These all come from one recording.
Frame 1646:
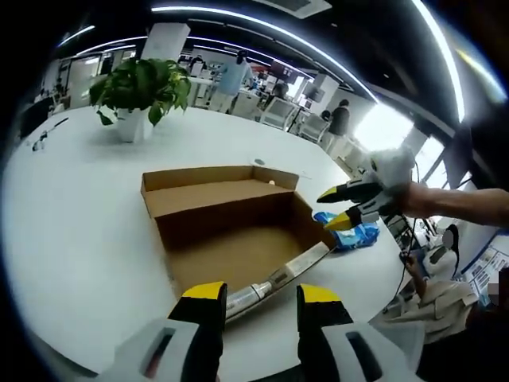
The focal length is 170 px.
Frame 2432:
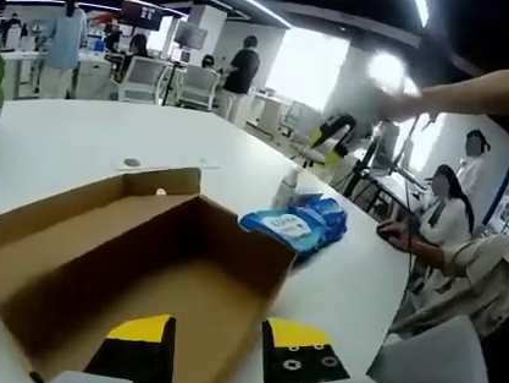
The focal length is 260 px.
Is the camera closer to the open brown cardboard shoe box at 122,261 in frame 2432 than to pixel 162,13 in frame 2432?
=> yes
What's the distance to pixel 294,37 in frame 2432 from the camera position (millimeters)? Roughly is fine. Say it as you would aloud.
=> four thousand four hundred thirty-one millimetres
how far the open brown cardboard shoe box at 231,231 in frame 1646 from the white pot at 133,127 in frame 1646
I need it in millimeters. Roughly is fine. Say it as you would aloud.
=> four hundred fifty-three millimetres
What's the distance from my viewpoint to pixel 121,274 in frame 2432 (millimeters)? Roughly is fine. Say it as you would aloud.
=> two hundred forty-three millimetres
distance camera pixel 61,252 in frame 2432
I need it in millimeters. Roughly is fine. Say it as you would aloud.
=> one hundred seventy-nine millimetres
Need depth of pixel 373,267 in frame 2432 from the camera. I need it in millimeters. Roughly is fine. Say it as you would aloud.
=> five hundred forty-two millimetres
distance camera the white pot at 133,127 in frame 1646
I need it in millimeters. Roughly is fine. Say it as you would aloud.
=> three hundred sixty-three millimetres
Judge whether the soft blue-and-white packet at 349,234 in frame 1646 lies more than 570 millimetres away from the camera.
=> no
